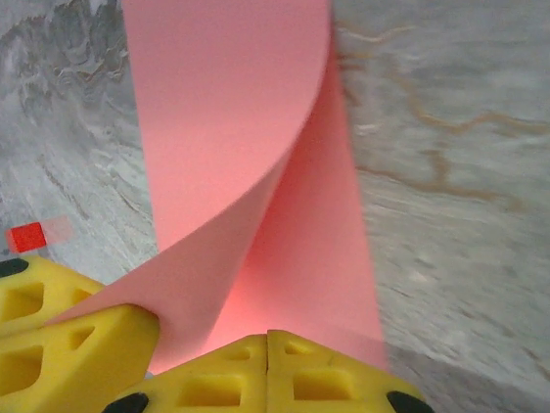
**Judge whether the small red block @ <25, 237> lies more than 20 cm away from the camera. Answer yes or no.**
Yes.

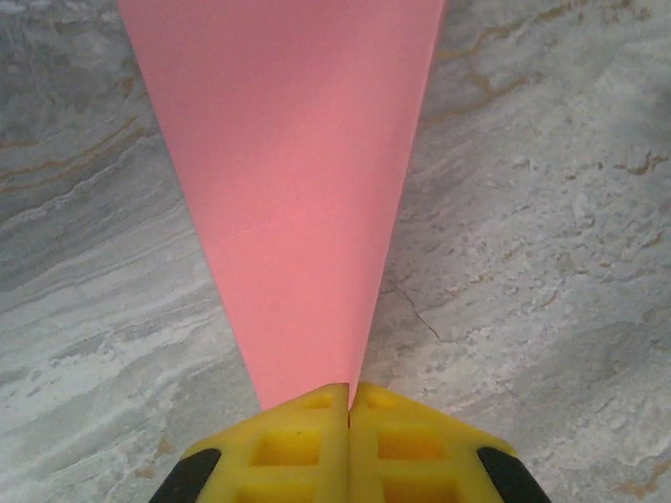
**Judge whether the spot at <55, 148> lies more than 6 cm away from the camera. Answer yes or no.**
Yes.

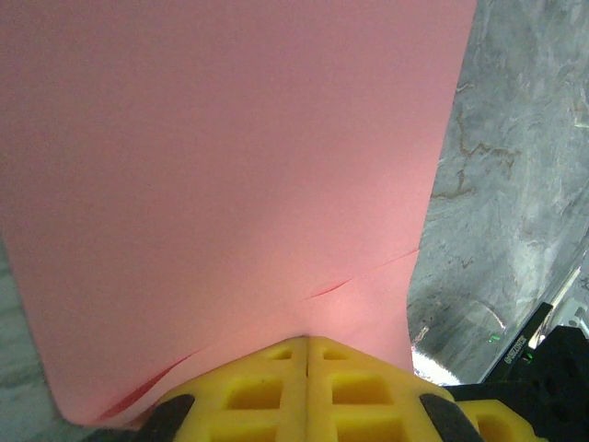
**Judge whether the paper @ <231, 183> lies more than 10 cm away from the camera. Answer yes or no.**
No.

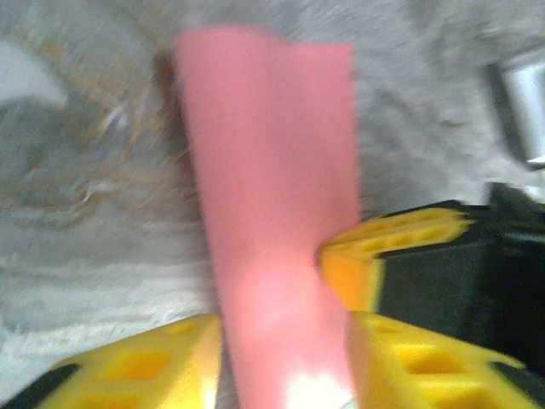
**Judge whether the strip @ <272, 171> lies more than 8 cm away from the camera. Answer yes or no.**
Yes.

